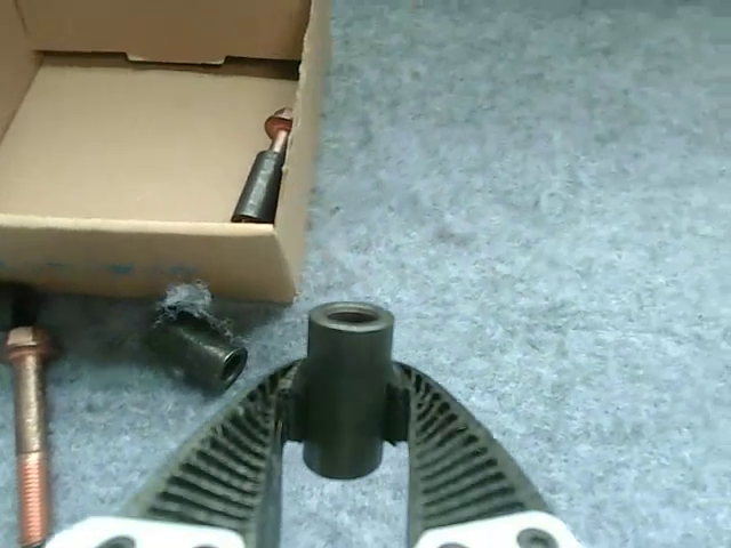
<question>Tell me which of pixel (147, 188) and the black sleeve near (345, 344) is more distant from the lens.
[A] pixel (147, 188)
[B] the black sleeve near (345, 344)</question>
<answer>[A] pixel (147, 188)</answer>
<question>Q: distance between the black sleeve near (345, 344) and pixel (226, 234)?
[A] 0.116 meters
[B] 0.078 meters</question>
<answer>[B] 0.078 meters</answer>
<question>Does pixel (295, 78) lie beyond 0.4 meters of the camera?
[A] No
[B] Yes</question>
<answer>[A] No</answer>
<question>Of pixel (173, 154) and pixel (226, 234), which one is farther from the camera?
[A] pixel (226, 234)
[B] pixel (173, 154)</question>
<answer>[B] pixel (173, 154)</answer>
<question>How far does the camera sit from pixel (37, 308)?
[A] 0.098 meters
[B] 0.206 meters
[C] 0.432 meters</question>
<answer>[B] 0.206 meters</answer>
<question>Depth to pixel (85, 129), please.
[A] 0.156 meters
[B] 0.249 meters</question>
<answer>[B] 0.249 meters</answer>
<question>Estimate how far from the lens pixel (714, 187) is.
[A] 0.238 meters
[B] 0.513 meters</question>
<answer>[A] 0.238 meters</answer>
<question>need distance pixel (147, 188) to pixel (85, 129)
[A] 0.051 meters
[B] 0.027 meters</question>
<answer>[A] 0.051 meters</answer>
